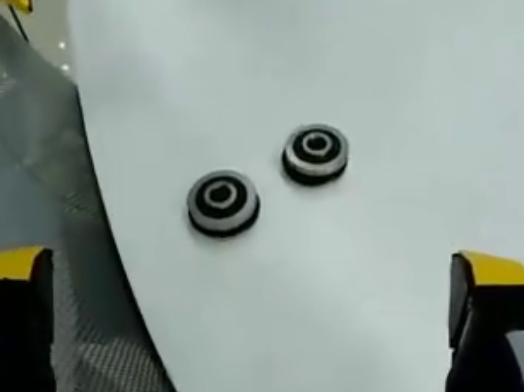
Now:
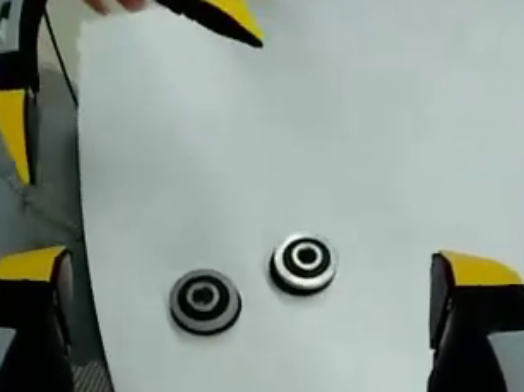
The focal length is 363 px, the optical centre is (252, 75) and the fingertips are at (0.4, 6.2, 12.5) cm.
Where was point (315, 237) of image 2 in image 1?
[324, 127]
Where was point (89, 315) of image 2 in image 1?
[105, 237]
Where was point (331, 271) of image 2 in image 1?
[343, 157]
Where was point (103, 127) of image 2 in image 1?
[99, 68]
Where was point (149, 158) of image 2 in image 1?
[149, 89]
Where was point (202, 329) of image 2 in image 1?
[222, 229]
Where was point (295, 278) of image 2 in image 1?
[307, 165]
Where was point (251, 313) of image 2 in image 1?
[268, 208]
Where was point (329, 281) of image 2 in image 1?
[342, 168]
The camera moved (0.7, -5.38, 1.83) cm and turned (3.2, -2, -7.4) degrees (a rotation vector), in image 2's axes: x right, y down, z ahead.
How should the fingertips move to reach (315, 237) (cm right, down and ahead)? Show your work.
In image 1: (324, 127)
Lens distortion: too large to triangulate
Depth ≈ 22.6 cm
Right of the camera ≈ 4.3 cm
Down from the camera ≈ 10.9 cm
From the fingertips = (right, down, depth) - fingertips = (4.3, 10.9, 22.6) - (0.4, 6.2, 12.5) = (3.9, 4.7, 10.1) cm
Is that point where the fingertips would close? no
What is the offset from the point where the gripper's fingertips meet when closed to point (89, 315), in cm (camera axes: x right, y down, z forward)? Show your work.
In image 1: (105, 237)
Lens distortion: too large to triangulate
Depth ≈ 19.3 cm
Right of the camera ≈ -11.3 cm
Down from the camera ≈ 16.7 cm
From the fingertips = (right, down, depth) - fingertips = (-11.3, 16.7, 19.3) - (0.4, 6.2, 12.5) = (-11.7, 10.5, 6.8) cm
Is that point where the fingertips would close? no
